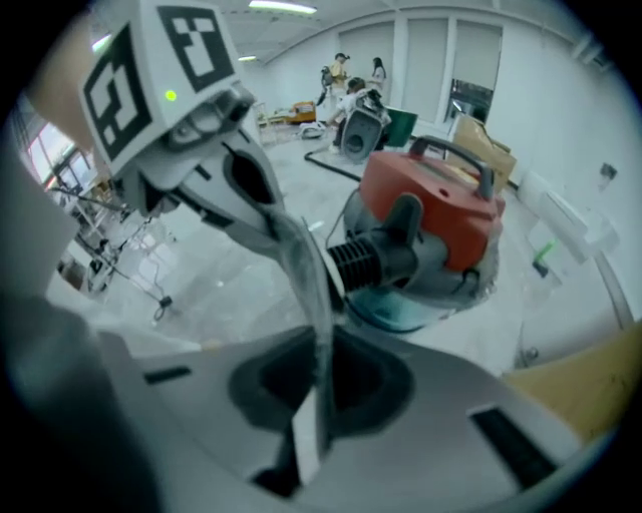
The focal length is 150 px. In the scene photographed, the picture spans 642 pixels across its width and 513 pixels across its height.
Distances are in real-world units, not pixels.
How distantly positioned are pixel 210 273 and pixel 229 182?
2.290 ft

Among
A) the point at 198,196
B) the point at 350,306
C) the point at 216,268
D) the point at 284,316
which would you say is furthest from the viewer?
the point at 216,268

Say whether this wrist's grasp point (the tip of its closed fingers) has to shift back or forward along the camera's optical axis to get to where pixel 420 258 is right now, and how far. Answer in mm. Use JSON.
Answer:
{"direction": "forward", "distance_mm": 26}

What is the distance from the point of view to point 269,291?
1.751 ft

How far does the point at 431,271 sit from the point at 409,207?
0.078m

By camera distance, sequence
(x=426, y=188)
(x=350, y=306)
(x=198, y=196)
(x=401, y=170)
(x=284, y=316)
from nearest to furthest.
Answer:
(x=198, y=196)
(x=426, y=188)
(x=401, y=170)
(x=350, y=306)
(x=284, y=316)

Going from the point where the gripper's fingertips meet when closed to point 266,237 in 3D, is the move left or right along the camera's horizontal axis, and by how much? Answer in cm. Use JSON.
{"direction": "left", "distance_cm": 4.5}

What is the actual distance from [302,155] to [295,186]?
0.785 m

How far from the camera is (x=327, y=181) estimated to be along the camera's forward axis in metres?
1.080

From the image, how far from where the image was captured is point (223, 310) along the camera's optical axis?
0.485 m

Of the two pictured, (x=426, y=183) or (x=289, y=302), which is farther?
(x=289, y=302)

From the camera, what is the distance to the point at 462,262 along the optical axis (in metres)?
0.132

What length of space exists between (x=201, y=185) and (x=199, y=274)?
750mm

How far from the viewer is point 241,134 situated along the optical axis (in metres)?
0.103

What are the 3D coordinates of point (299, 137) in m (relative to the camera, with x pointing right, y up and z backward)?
(-0.481, 2.058, -2.300)

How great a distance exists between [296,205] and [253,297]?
59.7cm

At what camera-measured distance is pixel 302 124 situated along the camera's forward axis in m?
2.046

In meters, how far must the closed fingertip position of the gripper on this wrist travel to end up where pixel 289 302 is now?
0.436

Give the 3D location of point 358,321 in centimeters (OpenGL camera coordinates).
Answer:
(8.6, -18.5, -37.5)

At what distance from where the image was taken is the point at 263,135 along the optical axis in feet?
8.582

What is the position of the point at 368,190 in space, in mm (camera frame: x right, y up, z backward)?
(59, 85, -195)

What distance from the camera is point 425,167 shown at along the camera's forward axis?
0.162 metres

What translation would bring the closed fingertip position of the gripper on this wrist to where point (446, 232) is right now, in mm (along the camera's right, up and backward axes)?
(125, 72, -16)

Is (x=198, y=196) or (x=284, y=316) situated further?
(x=284, y=316)

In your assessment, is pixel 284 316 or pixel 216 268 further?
pixel 216 268

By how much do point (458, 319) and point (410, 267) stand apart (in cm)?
54.6

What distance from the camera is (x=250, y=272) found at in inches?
23.19
